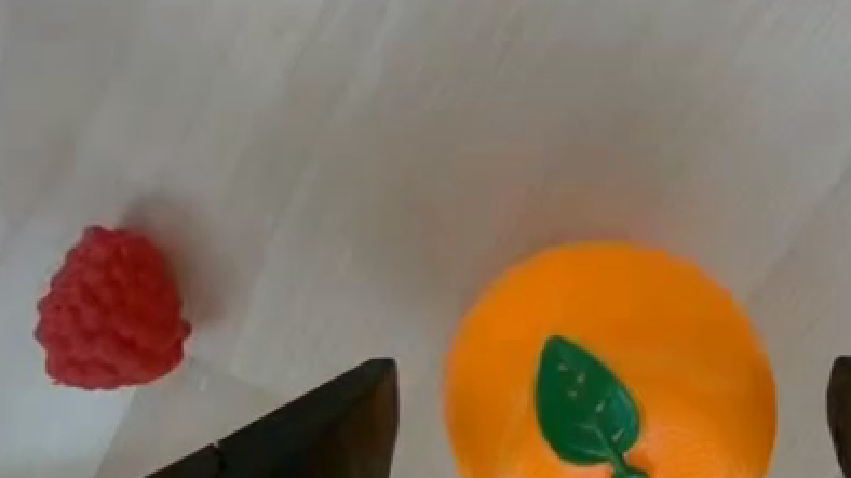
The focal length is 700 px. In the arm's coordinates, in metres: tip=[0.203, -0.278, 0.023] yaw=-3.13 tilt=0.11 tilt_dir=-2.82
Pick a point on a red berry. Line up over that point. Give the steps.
Red berry: at (111, 308)
Going straight down, the gripper lands at: (596, 386)
Gap right in the picture ≈ -0.077 m
Gap up in the picture ≈ 0.011 m
Picture right, in the arm's axes = (cos(yaw), sin(yaw)) = (cos(-3.13), sin(-3.13)) = (-1.000, -0.012)
Picture up, in the arm's axes = (-sin(yaw), cos(yaw)) = (0.012, -1.000)
Move = gap right × picture right + gap up × picture up = -0.077 × (-1.000, -0.012) + 0.011 × (0.012, -1.000) = (0.077, -0.010) m
Goal = tip + move = (0.203, -0.278) + (0.077, -0.010) = (0.280, -0.288) m
Length of the move = √(0.077² + (-0.010)²) = 0.078 m
Already lined up (within 0.02 m)? 0.078 ≥ 0.02, so no
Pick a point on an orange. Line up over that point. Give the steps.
Orange: at (612, 412)
Going straight down, the gripper lands at: (596, 386)
Gap right in the picture ≈ -0.003 m
Gap up in the picture ≈ 0.009 m (measured parallel to the ground, though from here the point appears below the landing spot)
Picture right, in the arm's axes = (cos(yaw), sin(yaw)) = (cos(-3.13), sin(-3.13)) = (-1.000, -0.012)
Picture up, in the arm's axes = (-sin(yaw), cos(yaw)) = (0.012, -1.000)
Move = gap right × picture right + gap up × picture up = -0.003 × (-1.000, -0.012) + 0.009 × (0.012, -1.000) = (0.003, -0.009) m
Goal = tip + move = (0.203, -0.278) + (0.003, -0.009) = (0.206, -0.287) m
Length of the move = √(0.003² + (-0.009)²) = 0.009 m
Already lined up (within 0.02 m)? 0.009 < 0.02, so yes
